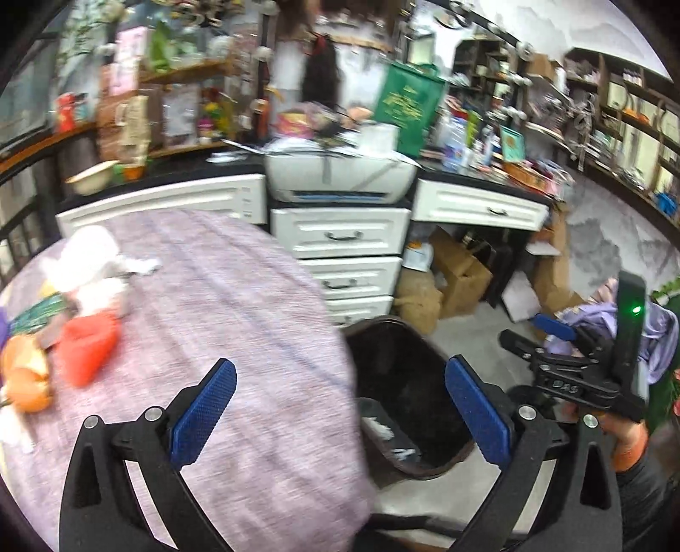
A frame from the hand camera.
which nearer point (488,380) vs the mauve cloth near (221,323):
The mauve cloth near (221,323)
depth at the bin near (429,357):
0.459 m
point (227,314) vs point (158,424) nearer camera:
Point (158,424)
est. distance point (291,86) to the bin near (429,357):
1.020 m
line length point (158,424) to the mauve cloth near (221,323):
0.196 m
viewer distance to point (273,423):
0.172 m
